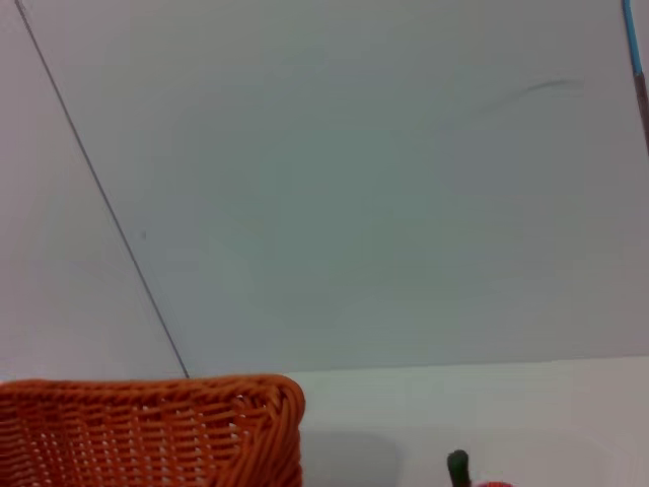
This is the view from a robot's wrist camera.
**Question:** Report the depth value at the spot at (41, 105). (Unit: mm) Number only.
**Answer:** 583

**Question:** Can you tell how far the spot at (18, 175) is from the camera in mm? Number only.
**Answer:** 632

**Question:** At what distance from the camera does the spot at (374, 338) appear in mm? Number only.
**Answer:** 581

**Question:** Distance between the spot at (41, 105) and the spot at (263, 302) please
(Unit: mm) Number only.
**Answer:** 280

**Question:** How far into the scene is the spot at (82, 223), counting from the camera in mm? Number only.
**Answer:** 636

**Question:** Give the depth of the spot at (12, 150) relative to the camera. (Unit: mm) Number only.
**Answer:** 619

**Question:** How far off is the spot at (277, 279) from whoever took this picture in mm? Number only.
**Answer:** 587

